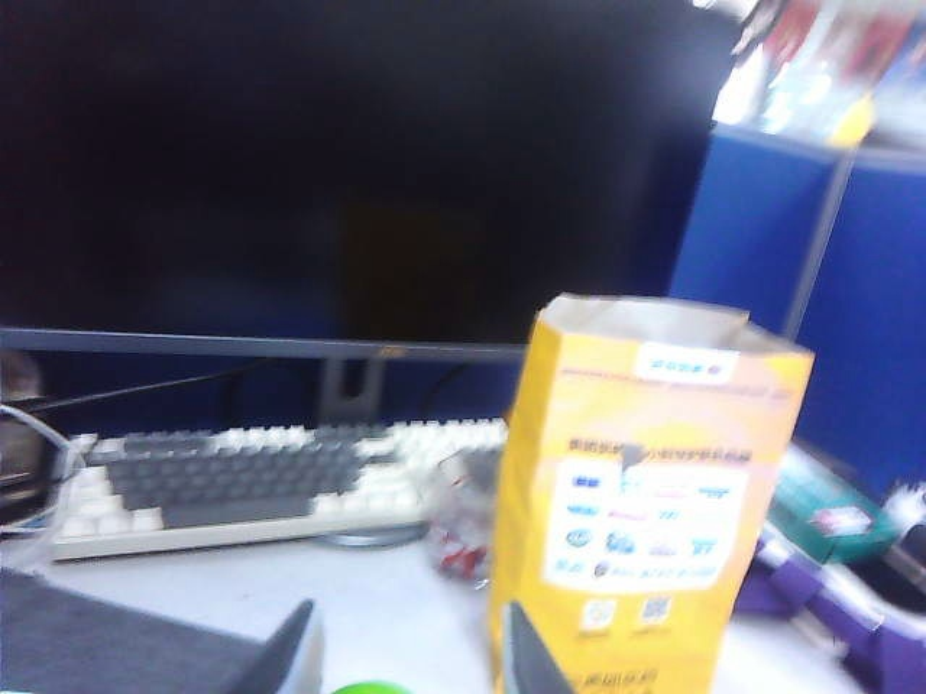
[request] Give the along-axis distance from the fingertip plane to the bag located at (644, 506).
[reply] About 9.5 in, forward only.
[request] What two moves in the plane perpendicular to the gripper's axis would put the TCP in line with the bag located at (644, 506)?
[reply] You'd move 4.3 in right and 7.8 in down.
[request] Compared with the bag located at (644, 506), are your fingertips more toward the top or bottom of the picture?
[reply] The fingertips are closer to the bottom edge than the bag located at (644, 506).
